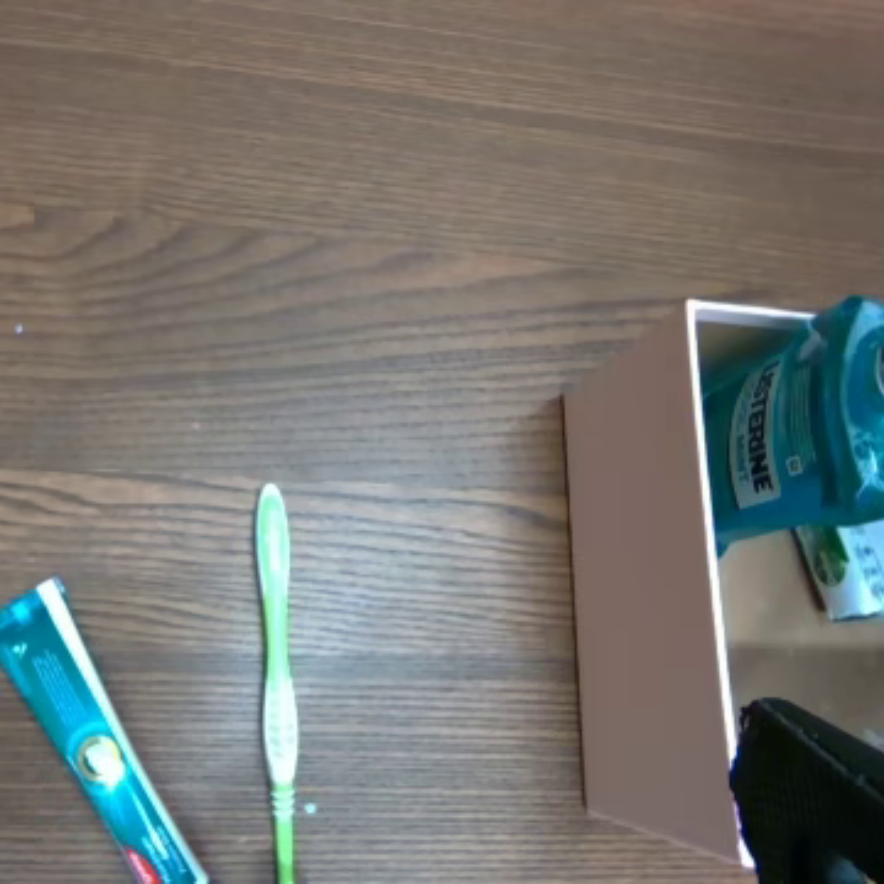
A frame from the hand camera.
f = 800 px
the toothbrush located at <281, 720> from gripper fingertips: 225 millimeters
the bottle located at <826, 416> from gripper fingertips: 224 millimeters
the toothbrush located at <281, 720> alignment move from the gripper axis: left: 27 millimeters and down: 158 millimeters
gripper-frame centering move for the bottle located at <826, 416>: right: 152 millimeters and down: 31 millimeters
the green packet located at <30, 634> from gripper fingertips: 241 millimeters
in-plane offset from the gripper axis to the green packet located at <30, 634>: left: 121 millimeters and down: 125 millimeters
